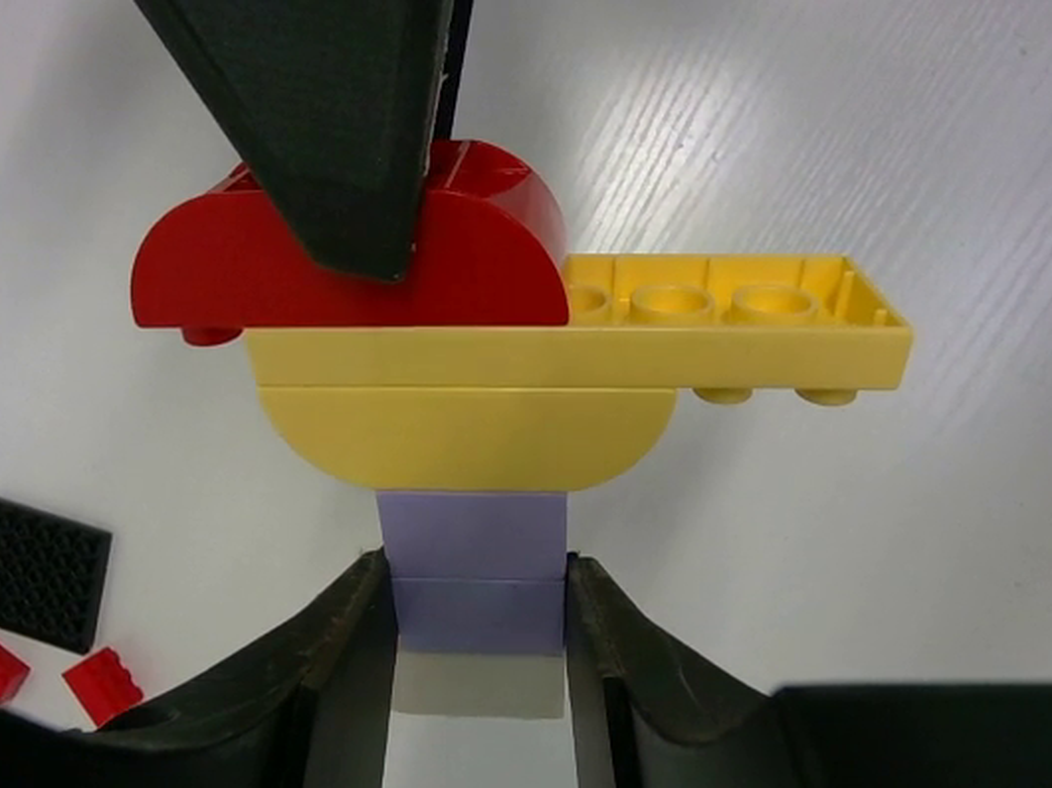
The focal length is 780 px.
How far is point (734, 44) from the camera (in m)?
0.225
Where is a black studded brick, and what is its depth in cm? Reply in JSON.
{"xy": [40, 569], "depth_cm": 27.7}
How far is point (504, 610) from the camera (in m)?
0.142
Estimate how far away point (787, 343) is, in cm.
10.4
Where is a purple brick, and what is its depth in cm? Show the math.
Location: (476, 535)
Endpoints: (383, 535), (565, 535)
Span in pixels = 565 - 383 = 182 px
True span ~ 3.2 cm
Distance from the camera = focal length * true span / span in pixels = 780 * 3.2 / 182 = 13.7 cm
